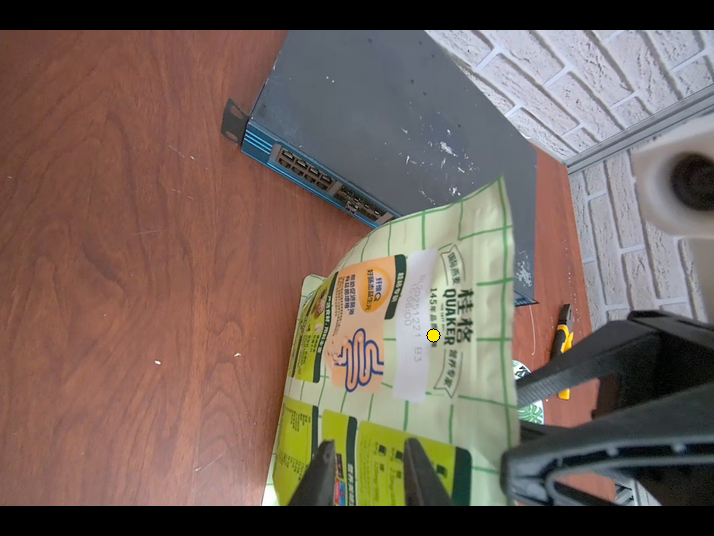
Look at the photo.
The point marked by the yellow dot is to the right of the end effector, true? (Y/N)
Y
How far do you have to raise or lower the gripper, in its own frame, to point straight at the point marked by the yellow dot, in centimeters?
Should be 0.9 cm up.
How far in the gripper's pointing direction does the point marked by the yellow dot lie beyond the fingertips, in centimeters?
Looks like 4.8 cm.
